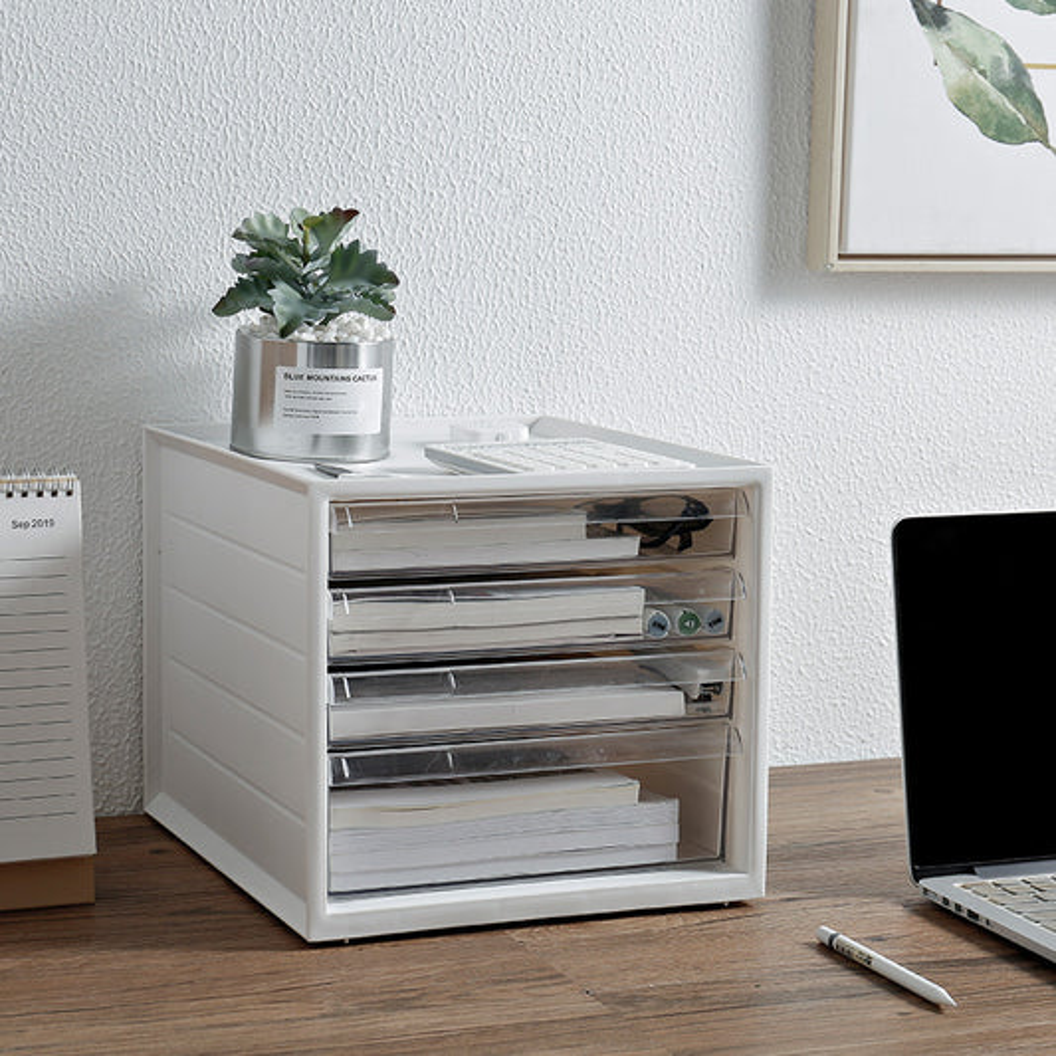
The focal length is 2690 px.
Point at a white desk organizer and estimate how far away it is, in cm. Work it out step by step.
Position in the image: (454, 680)
Opposite edges: (145, 650), (763, 710)
Apparent size = sqrt((763 - 145)^2 + (710 - 650)^2) = 621 px
Actual size ≈ 37.5 cm
Depth = focal length * actual size / apparent size = 2690 * 37.5 / 621 = 162.4 cm
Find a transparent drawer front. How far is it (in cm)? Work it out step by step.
Position in the image: (531, 613)
Opposite edges: (329, 625), (741, 597)
Apparent size = sqrt((741 - 329)^2 + (625 - 597)^2) = 413 px
Actual size ≈ 24.7 cm
Depth = focal length * actual size / apparent size = 2690 * 24.7 / 413 = 160.9 cm
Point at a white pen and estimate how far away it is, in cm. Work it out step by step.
Position in the image: (884, 967)
Opposite edges: (819, 932), (955, 1005)
Apparent size = sqrt((955 - 819)^2 + (1005 - 932)^2) = 154 px
Actual size ≈ 8.8 cm
Depth = focal length * actual size / apparent size = 2690 * 8.8 / 154 = 153.7 cm
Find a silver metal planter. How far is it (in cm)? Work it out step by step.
Position in the image: (312, 399)
Opposite edges: (232, 395), (391, 403)
Apparent size = sqrt((391 - 232)^2 + (403 - 395)^2) = 159 px
Actual size ≈ 9.7 cm
Depth = focal length * actual size / apparent size = 2690 * 9.7 / 159 = 164.1 cm
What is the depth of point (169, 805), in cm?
180.5
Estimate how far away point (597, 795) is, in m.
1.65
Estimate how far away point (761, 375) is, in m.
1.95
